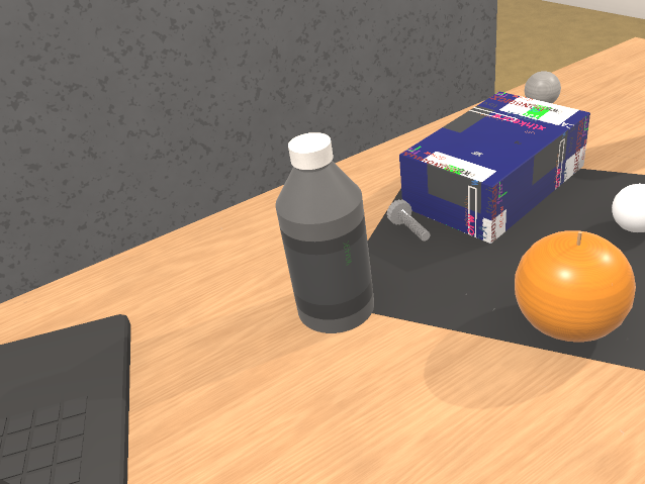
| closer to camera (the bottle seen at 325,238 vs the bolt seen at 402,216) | the bottle |
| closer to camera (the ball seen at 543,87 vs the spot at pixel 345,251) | the spot at pixel 345,251 |
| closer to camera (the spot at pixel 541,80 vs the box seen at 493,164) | the box seen at 493,164 |
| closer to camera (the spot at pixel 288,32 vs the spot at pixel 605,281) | the spot at pixel 605,281 |
